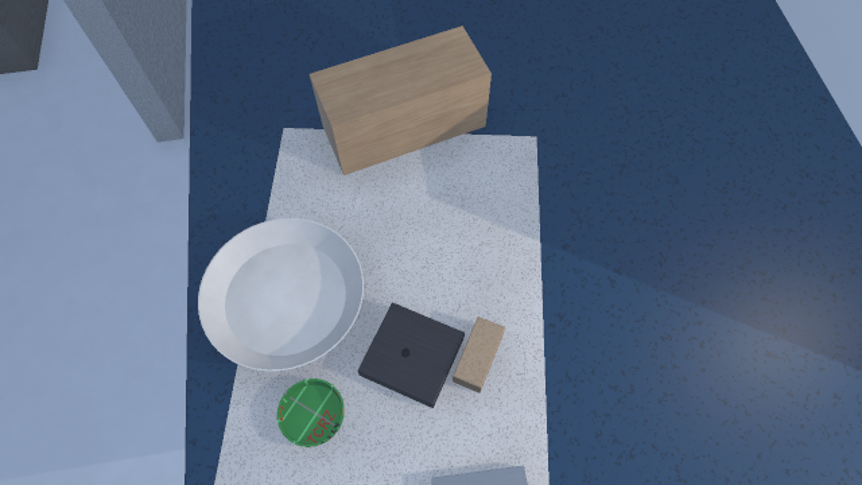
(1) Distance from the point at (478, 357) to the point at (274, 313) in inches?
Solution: 7.4 inches
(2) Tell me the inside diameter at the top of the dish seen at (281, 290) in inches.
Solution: 5.7 inches
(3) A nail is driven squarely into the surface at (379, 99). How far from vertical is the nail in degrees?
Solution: 0 degrees
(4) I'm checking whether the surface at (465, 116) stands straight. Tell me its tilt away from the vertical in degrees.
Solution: 0 degrees
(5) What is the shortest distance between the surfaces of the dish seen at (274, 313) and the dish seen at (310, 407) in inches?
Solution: 0.5 inches
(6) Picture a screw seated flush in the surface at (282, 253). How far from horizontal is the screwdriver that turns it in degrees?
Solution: 90 degrees
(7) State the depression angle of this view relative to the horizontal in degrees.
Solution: 63 degrees
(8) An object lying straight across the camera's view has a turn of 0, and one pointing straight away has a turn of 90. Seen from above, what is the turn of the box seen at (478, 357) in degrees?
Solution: 67 degrees
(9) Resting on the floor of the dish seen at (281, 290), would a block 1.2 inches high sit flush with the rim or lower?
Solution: no
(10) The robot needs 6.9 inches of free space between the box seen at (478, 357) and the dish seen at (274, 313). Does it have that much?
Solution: no
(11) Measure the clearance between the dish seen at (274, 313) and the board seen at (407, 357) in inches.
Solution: 0.8 inches
